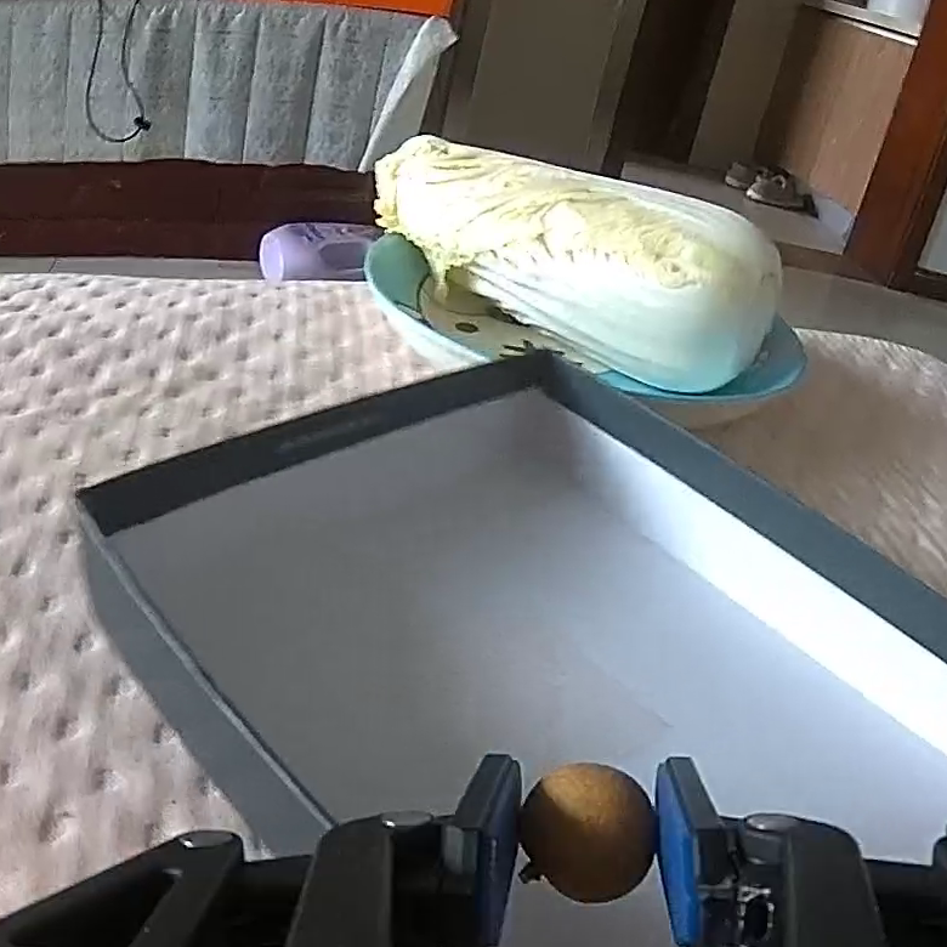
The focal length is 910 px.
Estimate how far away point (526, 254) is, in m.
0.372
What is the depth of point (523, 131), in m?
1.927
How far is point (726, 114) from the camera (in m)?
3.216
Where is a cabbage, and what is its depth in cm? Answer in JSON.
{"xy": [662, 284], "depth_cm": 35.4}
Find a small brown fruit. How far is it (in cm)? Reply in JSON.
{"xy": [588, 827], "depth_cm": 12.7}
